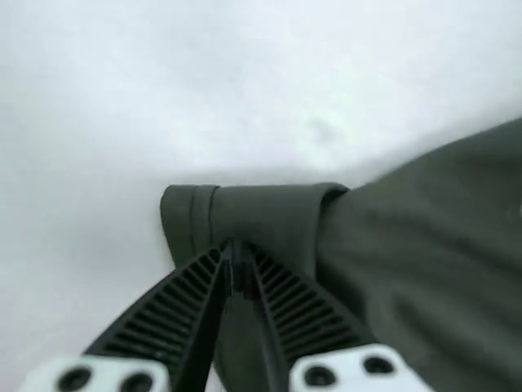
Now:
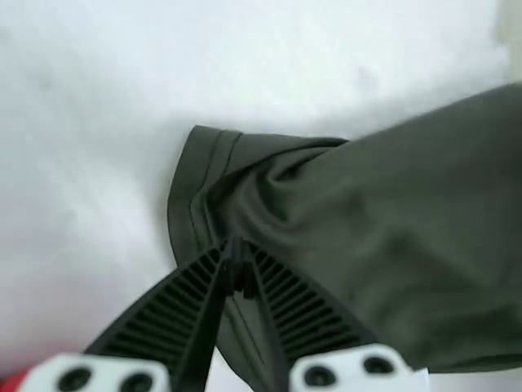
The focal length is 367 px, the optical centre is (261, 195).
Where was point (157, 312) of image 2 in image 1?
on the gripper
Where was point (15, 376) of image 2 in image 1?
out of view
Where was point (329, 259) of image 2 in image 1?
hidden
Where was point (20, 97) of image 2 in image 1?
out of view
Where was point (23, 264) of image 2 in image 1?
[6, 362]
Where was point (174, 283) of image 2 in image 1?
on the gripper
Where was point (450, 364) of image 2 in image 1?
out of view
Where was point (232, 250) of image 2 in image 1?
on the gripper
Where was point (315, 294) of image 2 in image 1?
on the gripper
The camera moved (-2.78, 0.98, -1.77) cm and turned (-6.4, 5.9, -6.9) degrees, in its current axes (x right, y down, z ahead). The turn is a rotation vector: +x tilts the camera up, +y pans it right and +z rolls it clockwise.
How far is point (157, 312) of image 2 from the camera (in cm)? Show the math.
In image 1: it moves with the camera, so can't triangulate
Depth by eye: about 9.3 cm
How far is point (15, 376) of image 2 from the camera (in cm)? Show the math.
In image 1: out of view, so can't triangulate
Depth by eye: about 21.7 cm
